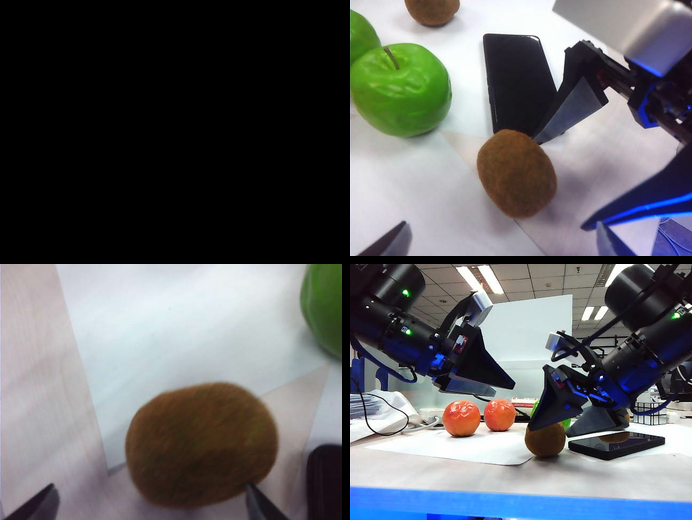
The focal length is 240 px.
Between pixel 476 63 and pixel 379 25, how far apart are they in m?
0.143

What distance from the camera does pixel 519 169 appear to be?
0.170m

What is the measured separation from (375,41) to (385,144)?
0.098 metres

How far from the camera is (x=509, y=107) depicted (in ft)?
0.849

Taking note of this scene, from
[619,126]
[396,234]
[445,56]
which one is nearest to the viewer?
[396,234]

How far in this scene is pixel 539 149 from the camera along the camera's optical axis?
7.17 inches

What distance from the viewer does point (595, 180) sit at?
23.6 centimetres

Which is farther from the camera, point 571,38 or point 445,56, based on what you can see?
point 571,38

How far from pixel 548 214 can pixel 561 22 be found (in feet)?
1.037

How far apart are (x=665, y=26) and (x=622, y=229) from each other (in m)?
0.182

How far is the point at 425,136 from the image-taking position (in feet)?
0.767

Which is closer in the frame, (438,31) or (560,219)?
(560,219)

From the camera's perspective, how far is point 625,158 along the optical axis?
0.257 meters

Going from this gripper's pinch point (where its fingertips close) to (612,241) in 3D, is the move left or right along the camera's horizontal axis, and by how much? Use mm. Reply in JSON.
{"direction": "right", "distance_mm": 39}

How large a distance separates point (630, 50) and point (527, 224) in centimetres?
16.0

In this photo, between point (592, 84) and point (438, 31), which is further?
point (438, 31)

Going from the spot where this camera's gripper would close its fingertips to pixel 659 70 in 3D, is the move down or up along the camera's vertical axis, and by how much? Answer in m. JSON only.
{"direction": "up", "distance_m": 0.060}

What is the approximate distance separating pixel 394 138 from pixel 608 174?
0.684ft

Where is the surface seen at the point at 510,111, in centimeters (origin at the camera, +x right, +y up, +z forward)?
(-1.6, 1.8, 25.6)

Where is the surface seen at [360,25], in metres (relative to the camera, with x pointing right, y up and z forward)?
(-0.147, 0.093, 0.217)

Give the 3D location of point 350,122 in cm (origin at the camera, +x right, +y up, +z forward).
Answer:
(-16.5, 0.6, 23.0)

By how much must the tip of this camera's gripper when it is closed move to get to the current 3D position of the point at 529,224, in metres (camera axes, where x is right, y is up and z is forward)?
(0.012, -0.042, 0.106)

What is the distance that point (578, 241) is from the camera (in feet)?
0.654

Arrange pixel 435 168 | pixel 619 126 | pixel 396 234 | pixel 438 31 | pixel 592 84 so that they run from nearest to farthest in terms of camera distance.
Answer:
pixel 396 234
pixel 592 84
pixel 435 168
pixel 619 126
pixel 438 31

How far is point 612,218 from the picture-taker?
0.142 metres

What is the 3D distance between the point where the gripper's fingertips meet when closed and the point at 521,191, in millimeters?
74

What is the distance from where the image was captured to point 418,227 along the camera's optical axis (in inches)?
7.33
